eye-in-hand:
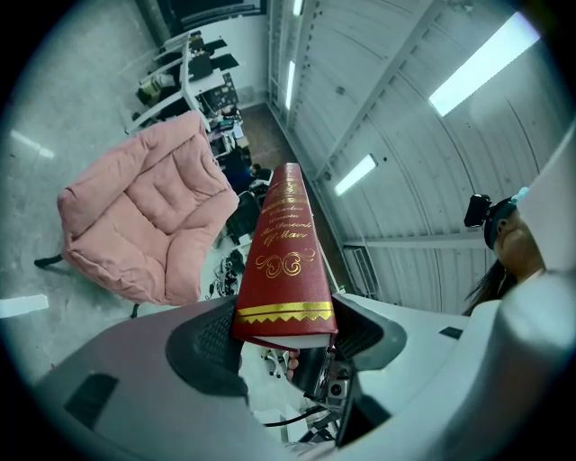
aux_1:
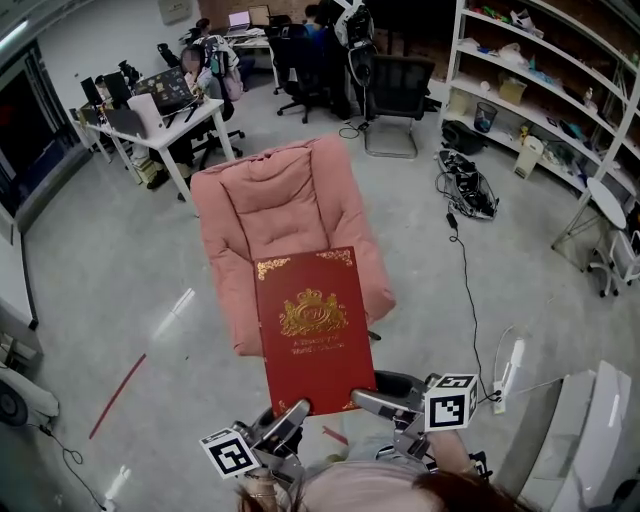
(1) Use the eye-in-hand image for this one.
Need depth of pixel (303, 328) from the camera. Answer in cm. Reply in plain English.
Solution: Looks like 5.7 centimeters.
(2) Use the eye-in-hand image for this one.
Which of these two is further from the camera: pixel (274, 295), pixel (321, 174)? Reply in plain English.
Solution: I think pixel (321, 174).
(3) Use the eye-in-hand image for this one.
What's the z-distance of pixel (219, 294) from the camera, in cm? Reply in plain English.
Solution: 152.2 centimeters, roughly.
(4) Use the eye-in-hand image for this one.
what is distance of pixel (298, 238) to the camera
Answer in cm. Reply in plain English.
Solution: Pixel (298, 238) sits about 9.5 centimeters away.
